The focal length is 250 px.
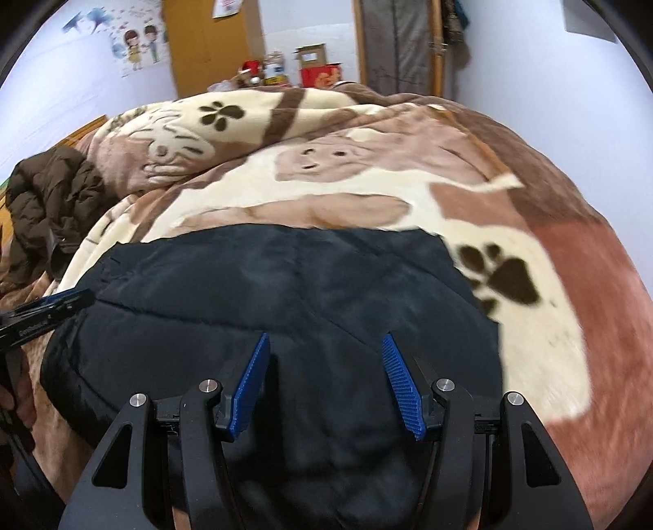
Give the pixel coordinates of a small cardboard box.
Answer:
(312, 55)

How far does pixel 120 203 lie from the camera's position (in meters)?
0.49

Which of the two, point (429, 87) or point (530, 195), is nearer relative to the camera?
point (530, 195)

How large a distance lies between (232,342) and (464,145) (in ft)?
2.08

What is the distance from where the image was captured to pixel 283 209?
0.39m

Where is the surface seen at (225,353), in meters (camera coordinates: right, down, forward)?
(-0.056, 0.046, 0.130)

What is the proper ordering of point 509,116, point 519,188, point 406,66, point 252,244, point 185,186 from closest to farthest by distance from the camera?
point 252,244 → point 519,188 → point 185,186 → point 509,116 → point 406,66

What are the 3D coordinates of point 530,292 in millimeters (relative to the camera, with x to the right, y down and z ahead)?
(234, 21, 214)

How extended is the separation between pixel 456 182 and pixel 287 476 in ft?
1.56

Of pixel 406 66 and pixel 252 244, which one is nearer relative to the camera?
pixel 252 244

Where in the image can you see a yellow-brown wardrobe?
(208,45)

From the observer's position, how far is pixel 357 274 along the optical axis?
175mm

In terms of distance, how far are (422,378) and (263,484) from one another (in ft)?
0.29

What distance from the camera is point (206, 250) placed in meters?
0.20

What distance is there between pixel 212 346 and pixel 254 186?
414 millimetres

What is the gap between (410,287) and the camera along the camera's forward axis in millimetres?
167

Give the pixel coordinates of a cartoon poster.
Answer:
(139, 45)

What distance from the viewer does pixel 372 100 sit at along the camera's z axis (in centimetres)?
69.7

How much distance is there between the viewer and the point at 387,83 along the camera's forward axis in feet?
7.20

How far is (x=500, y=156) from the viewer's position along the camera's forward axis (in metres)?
0.41
